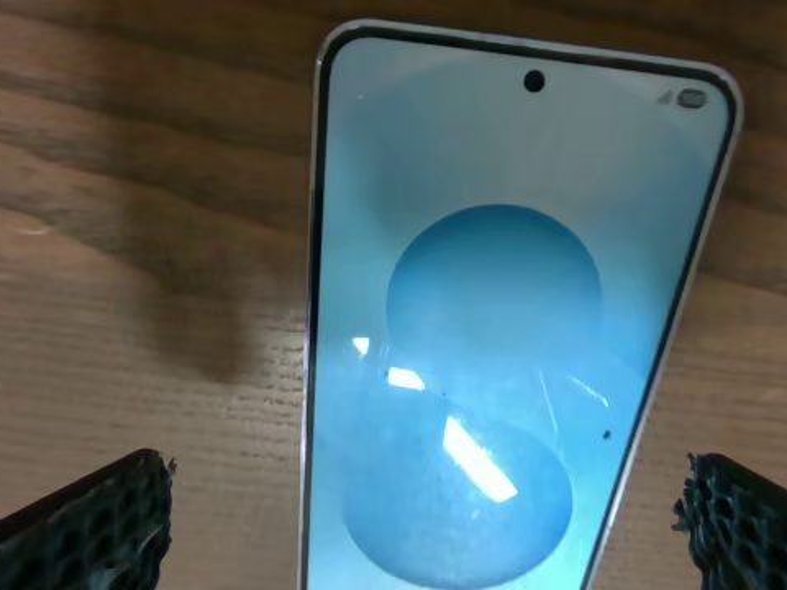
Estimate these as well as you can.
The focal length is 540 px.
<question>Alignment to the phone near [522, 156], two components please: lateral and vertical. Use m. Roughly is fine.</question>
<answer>Right by 0.02 metres, then up by 0.05 metres</answer>
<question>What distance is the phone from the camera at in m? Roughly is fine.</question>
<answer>0.09 metres</answer>
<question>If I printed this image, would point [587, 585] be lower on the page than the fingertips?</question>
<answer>Yes</answer>
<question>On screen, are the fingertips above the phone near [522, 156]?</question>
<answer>No</answer>
